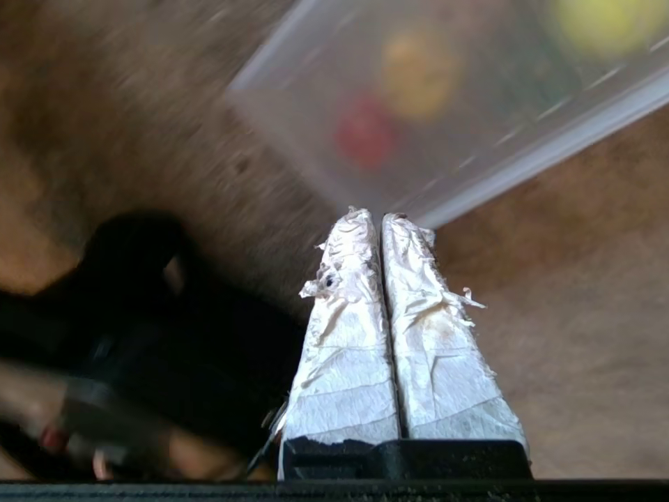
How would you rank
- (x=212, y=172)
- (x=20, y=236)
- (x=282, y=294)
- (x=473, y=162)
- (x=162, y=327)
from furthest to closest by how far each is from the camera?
1. (x=20, y=236)
2. (x=282, y=294)
3. (x=212, y=172)
4. (x=162, y=327)
5. (x=473, y=162)

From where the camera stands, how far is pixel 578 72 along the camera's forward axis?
0.916 feet

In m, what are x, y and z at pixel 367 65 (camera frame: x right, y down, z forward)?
(0.024, -0.133, 0.323)

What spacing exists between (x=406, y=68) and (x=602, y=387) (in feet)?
1.485

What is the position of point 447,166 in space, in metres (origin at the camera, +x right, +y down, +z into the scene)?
(0.087, -0.064, 0.345)

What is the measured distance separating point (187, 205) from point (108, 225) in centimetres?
9.0

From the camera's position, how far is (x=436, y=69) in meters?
0.311

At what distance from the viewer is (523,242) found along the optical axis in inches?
17.17

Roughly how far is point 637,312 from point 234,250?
0.455m

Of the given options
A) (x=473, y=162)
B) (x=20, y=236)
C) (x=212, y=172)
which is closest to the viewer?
(x=473, y=162)

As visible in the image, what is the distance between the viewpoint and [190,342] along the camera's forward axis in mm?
406

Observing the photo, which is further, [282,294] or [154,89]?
[282,294]

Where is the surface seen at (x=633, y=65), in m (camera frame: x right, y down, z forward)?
(0.180, -0.112, 0.266)

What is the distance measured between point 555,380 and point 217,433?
1.341 feet

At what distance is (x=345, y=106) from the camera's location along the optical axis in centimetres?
34.6

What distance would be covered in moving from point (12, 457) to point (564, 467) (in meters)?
0.728

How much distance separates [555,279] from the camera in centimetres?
45.2

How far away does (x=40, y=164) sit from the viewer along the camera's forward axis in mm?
579

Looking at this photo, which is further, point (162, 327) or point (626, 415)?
point (626, 415)

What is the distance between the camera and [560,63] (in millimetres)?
280

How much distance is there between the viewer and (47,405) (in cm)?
38.3

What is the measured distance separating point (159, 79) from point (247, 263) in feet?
0.778

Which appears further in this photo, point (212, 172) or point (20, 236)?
point (20, 236)
